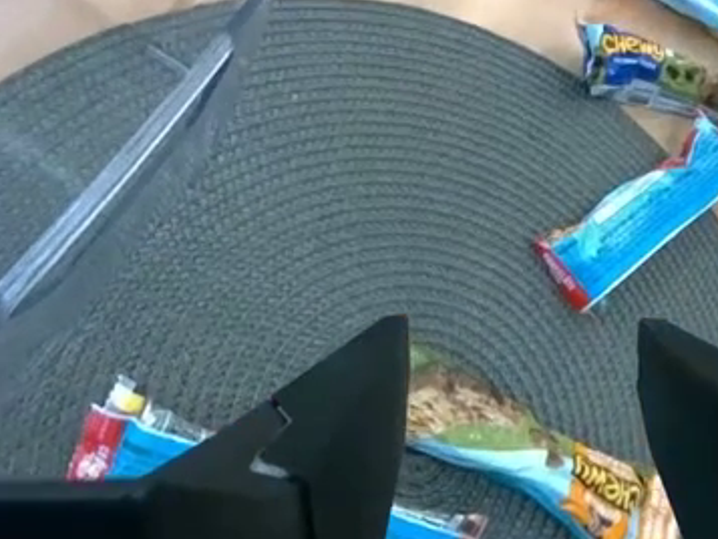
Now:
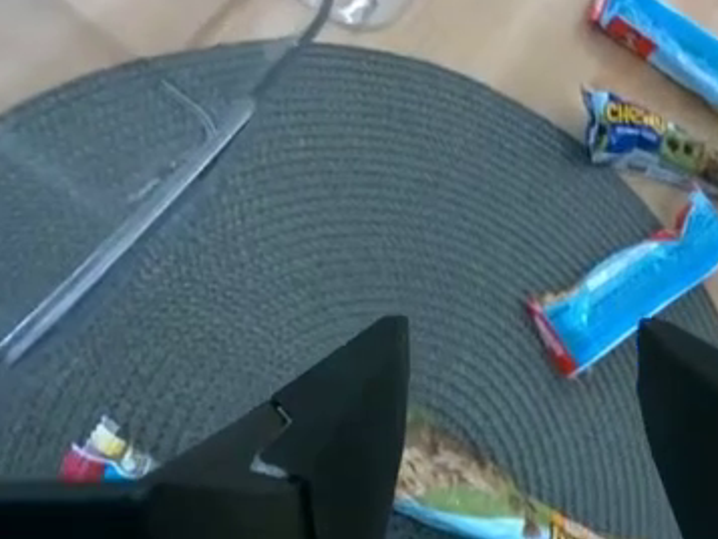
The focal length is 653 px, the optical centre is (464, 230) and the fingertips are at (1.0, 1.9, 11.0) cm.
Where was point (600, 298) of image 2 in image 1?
[608, 230]
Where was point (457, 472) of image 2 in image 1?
[476, 409]
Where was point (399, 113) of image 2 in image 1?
[391, 61]
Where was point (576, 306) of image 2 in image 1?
[584, 240]
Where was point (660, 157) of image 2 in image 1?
[661, 86]
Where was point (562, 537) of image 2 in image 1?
[586, 466]
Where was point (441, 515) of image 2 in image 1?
[463, 452]
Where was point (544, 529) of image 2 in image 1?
[567, 459]
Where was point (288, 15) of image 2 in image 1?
out of view
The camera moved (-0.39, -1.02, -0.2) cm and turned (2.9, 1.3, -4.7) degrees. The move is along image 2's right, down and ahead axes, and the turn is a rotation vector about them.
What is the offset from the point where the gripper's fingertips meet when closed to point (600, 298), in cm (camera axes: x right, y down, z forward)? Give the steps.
Match in image 1: (608, 230)
Lens distortion: small
Without the rotation = (608, 230) rotated by (-2.9, -1.3, 4.7) degrees = (591, 274)
Shift in y = 274 - 298 = -24 px
Pixels from centre = 274 - 230 = 44 px
Depth = (focal length * move down - pixels from centre * move ahead) / shift = (653 * (-1.02) - 44 * (-0.2)) / (-24) = (-666.06 - (-8.8)) / (-24) = -657.26 / (-24) = 27.4 cm
Right of the camera = (x - centre x) * depth / focal length = (600 - 464) * 27.4 / 653 = 5.7 cm
Down from the camera = (y - centre y) * depth / focal length = (298 - 230) * 27.4 / 653 = 2.9 cm
Offset = (right, down, depth) - fingertips = (5.7, 2.9, 27.4) - (1.0, 1.9, 11.0) = (4.7, 1.0, 16.4) cm
Between the fingers? no
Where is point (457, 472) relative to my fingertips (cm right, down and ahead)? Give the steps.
Match in image 1: (476, 409)
Lens distortion: small
Without the rotation = (476, 409) rotated by (-2.9, -1.3, 4.7) degrees = (445, 445)
Shift in y = 445 - 472 = -27 px
Pixels from centre = 445 - 230 = 215 px
Depth = (focal length * move down - pixels from centre * move ahead) / shift = (653 * (-1.02) - 215 * (-0.2)) / (-27) = (-666.06 - (-43)) / (-27) = -623.06 / (-27) = 23.1 cm
Right of the camera = (x - centre x) * depth / focal length = (457 - 464) * 23.1 / 653 = -0.2 cm
Down from the camera = (y - centre y) * depth / focal length = (472 - 230) * 23.1 / 653 = 8.6 cm
Offset = (right, down, depth) - fingertips = (-0.2, 8.6, 23.1) - (1.0, 1.9, 11.0) = (-1.2, 6.7, 12.1) cm
Between the fingers? no
